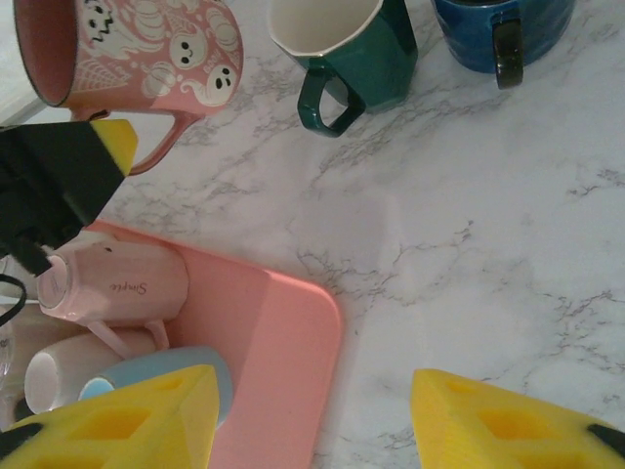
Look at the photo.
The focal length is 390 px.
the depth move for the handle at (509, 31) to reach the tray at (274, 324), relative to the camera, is farther
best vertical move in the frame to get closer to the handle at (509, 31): up
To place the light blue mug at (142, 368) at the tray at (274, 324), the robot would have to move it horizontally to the right in the image.
